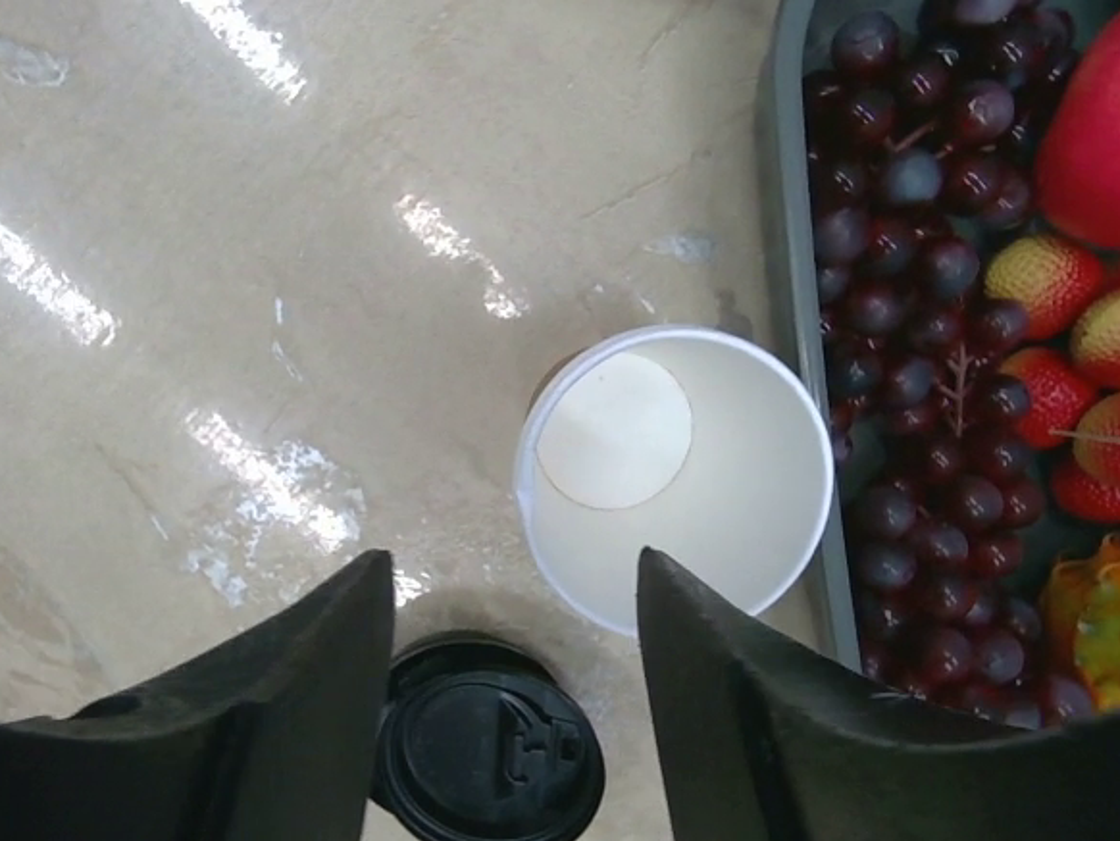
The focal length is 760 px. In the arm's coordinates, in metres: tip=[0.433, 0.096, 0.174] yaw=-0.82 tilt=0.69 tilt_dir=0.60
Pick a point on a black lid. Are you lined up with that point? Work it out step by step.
Black lid: pixel (487, 751)
Spot straight below the gripper: (471, 441)
Offset right in the picture ~ 0.004 m
Offset up in the picture ~ -0.128 m
Picture right, in the arm's axes = (cos(yaw), sin(yaw)) = (cos(-0.82), sin(-0.82)) = (0.682, -0.731)
Picture up, in the arm's axes = (-sin(yaw), cos(yaw)) = (0.731, 0.682)
Move = offset right * picture right + offset up * picture up = 0.004 * (0.682, -0.731) + (-0.128) * (0.731, 0.682) = (-0.091, -0.090) m
Goal = tip + move = (0.433, 0.096) + (-0.091, -0.090) = (0.342, 0.006) m
Length of the move = sqrt((-0.091)**2 + (-0.090)**2) = 0.128 m
Lined up (within 0.02 m)? 0.128 >= 0.02, so no
